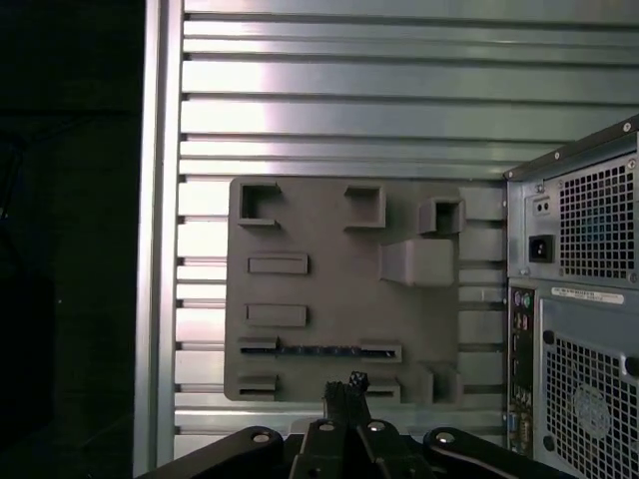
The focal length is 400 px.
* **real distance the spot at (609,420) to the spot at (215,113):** 0.39 meters
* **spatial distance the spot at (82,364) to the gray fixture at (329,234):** 1.12 meters
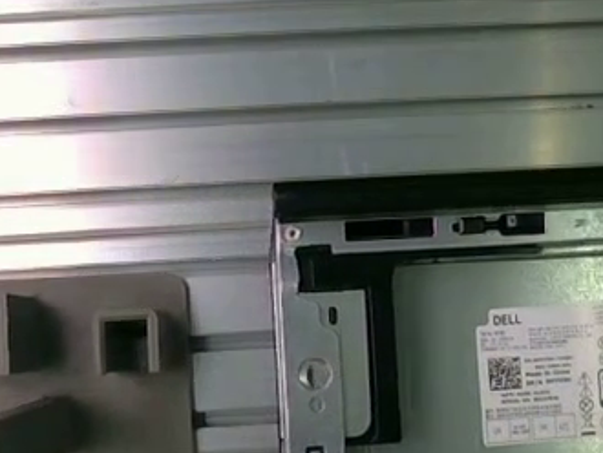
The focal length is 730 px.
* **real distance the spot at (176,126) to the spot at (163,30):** 0.05 meters
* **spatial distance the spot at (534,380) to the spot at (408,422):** 0.04 meters
